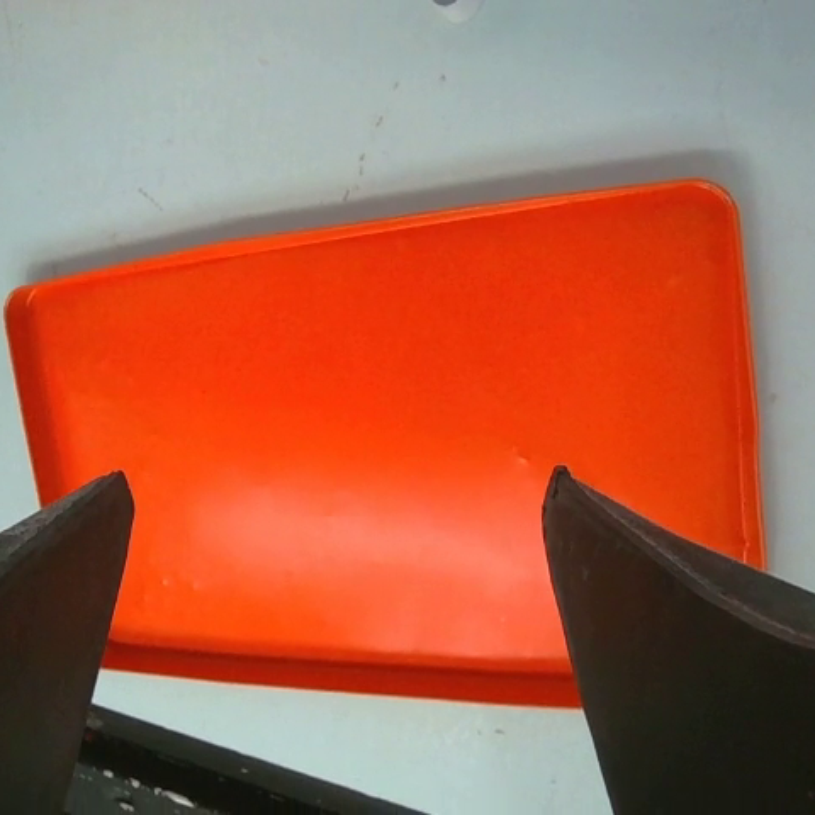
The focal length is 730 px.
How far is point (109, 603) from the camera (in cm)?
13.5
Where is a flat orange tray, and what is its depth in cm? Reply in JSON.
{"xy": [382, 427], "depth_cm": 31.7}
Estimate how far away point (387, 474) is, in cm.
32.0
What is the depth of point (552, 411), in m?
0.292
